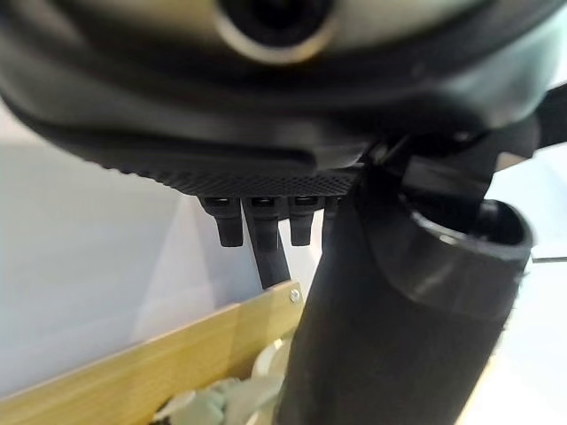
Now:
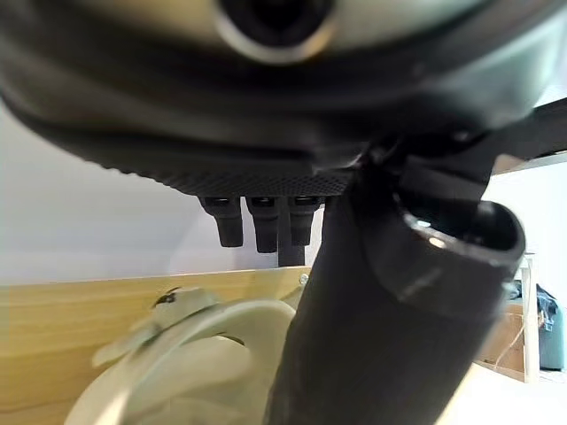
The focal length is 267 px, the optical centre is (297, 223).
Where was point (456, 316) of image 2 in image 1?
on the gripper
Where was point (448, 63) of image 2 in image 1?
on the gripper
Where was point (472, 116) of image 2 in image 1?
on the gripper
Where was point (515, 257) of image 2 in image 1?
on the gripper
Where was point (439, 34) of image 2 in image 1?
on the gripper
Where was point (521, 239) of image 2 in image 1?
on the gripper
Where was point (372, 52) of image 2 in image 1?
on the gripper
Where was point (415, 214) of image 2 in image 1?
on the gripper
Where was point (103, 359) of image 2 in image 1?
out of view
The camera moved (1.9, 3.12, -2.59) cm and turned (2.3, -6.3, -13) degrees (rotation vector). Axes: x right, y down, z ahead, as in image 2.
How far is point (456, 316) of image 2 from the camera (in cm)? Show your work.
In image 1: it moves with the camera, so can't triangulate
Depth by eye ≈ 6.1 cm
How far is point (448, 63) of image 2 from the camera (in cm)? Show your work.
In image 1: it moves with the camera, so can't triangulate
Depth by eye ≈ 4.5 cm
